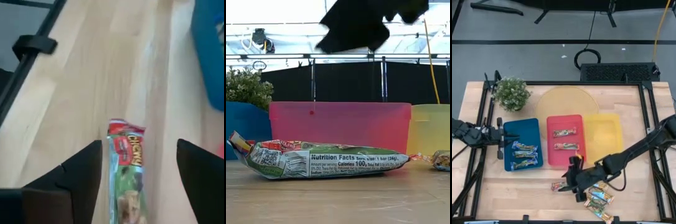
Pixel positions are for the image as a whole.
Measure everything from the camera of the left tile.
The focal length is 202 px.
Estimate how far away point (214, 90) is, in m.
0.228
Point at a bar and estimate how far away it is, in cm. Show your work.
Position in the image: (127, 177)
Edge pixels: (109, 171), (143, 170)
Apparent span = √((143 − 109)² + (171 − 170)²) = 34 px
True span ≈ 3.2 cm
Depth = focal length × true span ÷ apparent span = 202 × 3.2 ÷ 34 = 19.0 cm
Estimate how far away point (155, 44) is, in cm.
30.7
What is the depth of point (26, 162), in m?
0.211
